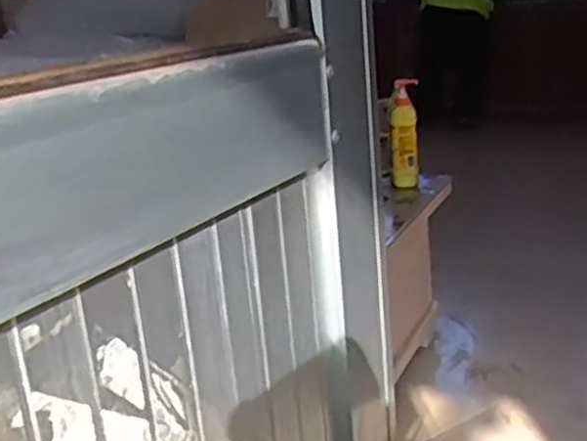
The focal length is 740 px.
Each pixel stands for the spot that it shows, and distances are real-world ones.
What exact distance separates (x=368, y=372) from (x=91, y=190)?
307 mm

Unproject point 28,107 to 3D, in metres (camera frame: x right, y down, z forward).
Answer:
(-0.093, -0.040, 0.272)

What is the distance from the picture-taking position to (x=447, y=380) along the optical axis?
73.21 inches

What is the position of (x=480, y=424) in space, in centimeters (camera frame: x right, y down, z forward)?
(40.9, 44.7, 160.2)

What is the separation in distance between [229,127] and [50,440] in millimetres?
166

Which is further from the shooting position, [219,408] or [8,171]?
[219,408]

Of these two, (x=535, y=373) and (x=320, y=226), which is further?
(x=535, y=373)

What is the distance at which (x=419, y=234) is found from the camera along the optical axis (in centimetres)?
189.6

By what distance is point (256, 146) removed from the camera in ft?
1.328

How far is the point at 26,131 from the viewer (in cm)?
27.0

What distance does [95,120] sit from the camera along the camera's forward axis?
0.978ft

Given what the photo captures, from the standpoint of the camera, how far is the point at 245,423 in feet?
1.387

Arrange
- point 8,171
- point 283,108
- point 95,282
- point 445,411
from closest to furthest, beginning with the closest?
point 8,171, point 95,282, point 283,108, point 445,411

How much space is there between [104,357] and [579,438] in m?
1.546

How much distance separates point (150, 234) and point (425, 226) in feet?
5.303

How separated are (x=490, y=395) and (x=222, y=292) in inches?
59.36

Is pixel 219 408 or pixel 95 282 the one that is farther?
pixel 219 408

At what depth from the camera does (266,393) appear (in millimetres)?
444

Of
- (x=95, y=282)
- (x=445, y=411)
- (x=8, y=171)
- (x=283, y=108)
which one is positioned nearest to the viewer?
(x=8, y=171)

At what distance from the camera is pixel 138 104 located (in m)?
0.319

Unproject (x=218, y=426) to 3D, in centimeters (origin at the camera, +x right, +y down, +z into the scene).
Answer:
(-3.9, 10.9, 40.1)

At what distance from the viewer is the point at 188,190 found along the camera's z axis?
35.8cm

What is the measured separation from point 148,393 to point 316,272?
162mm
